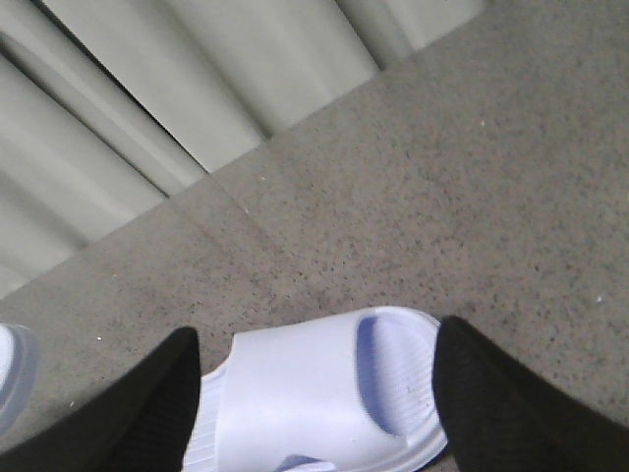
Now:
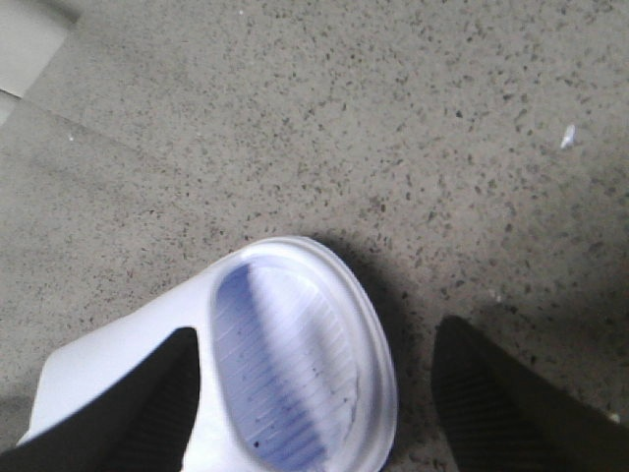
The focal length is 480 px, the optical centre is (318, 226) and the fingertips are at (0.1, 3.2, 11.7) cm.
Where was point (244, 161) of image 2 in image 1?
[380, 259]
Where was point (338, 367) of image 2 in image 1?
[426, 387]
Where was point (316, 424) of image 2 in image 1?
[403, 418]
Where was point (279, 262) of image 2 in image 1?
[401, 320]
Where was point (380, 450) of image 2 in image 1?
[440, 443]
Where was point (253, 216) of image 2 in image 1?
[378, 294]
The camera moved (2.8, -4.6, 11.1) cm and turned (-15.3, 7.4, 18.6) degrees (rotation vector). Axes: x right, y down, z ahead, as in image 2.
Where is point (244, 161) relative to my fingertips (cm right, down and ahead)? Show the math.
Same point in image 1: (380, 259)
Lens distortion: small
Without the rotation = (380, 259) rotated by (15.3, -7.4, -18.6) degrees = (305, 120)
Parallax in x = 305 - 244 = 61 px
Pixels from centre = 305 - 318 = -13 px
Depth = (focal length × move right - pixels from centre × move ahead) / parallax = (480 × 2.8 - (-13) × 11.1) / 61 = (1344 - (-144.3)) / 61 = 1488.3 / 61 = 24.4 cm
Right of the camera = (x - centre x) × depth / focal length = (244 - 318) × 24.4 / 480 = -3.8 cm
Down from the camera = (y - centre y) × depth / focal length = (161 - 226) × 24.4 / 480 = -3.3 cm
Offset = (right, down, depth) - fingertips = (-3.8, -3.3, 24.4) - (0.1, 3.2, 11.7) = (-3.9, -6.5, 12.7) cm
Between the fingers? no
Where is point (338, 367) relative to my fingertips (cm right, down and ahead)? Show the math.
Same point in image 1: (426, 387)
Lens distortion: small
Without the rotation = (426, 387) rotated by (15.3, -7.4, -18.6) degrees = (382, 223)
Parallax in y = 223 - 367 = -144 px
Pixels from centre = 223 - 226 = -3 px
Depth = (focal length × move down - pixels from centre × move ahead) / parallax = (480 × (-4.6) - (-3) × 11.1) / (-144) = (-2208 - (-33.3)) / (-144) = -2174.7 / (-144) = 15.1 cm
Right of the camera = (x - centre x) × depth / focal length = (338 - 318) × 15.1 / 480 = 0.6 cm
Down from the camera = (y - centre y) × depth / focal length = (367 - 226) × 15.1 / 480 = 4.4 cm
Offset = (right, down, depth) - fingertips = (0.6, 4.4, 15.1) - (0.1, 3.2, 11.7) = (0.5, 1.2, 3.4) cm
Between the fingers? no
